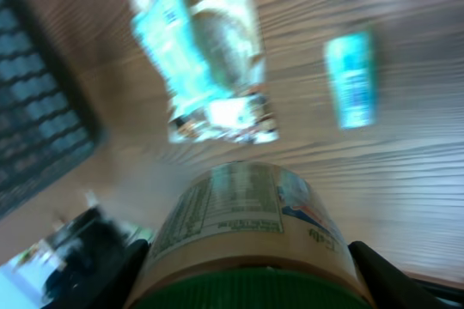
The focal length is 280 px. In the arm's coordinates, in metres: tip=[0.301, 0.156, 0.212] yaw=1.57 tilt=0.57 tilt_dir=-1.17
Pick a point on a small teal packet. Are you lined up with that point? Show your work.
Small teal packet: pixel (349, 61)
Going straight down, the gripper lands at: (372, 82)
Error right in the picture ≈ -0.020 m
Error up in the picture ≈ 0.016 m
Picture right, in the arm's axes = (cos(yaw), sin(yaw)) = (cos(1.57), sin(1.57)) = (0.001, 1.000)
Picture up, in the arm's axes = (-sin(yaw), cos(yaw)) = (-1.000, 0.001)
Move = error right · picture right + error up · picture up = -0.020 · (0.001, 1.000) + 0.016 · (-1.000, 0.001) = (-0.016, -0.020) m
New position = tip + move = (0.301, 0.156) + (-0.016, -0.020) = (0.285, 0.136) m
Distance to move = √((-0.016)² + (-0.020)²) = 0.026 m
Lined up (within 0.02 m)? 0.026 ≥ 0.02, so no
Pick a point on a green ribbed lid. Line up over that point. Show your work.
Green ribbed lid: pixel (247, 287)
Going straight down, the gripper lands at: (372, 82)
Error right in the picture ≈ 0.012 m (measured in the arm's xy plane; from this camera angle, the point appears left of the landing spot)
Error up in the picture ≈ 0.030 m (measured in the arm's xy plane; from this camera angle, the point appears below the landing spot)
Picture right, in the arm's axes = (cos(yaw), sin(yaw)) = (cos(1.57), sin(1.57)) = (0.001, 1.000)
Picture up, in the arm's axes = (-sin(yaw), cos(yaw)) = (-1.000, 0.001)
Move = error right · picture right + error up · picture up = 0.012 · (0.001, 1.000) + 0.030 · (-1.000, 0.001) = (-0.030, 0.012) m
New position = tip + move = (0.301, 0.156) + (-0.030, 0.012) = (0.271, 0.168) m
Distance to move = √((-0.030)² + 0.012²) = 0.032 m
Lined up before moving (within 0.02 m)? 0.032 ≥ 0.02, so no
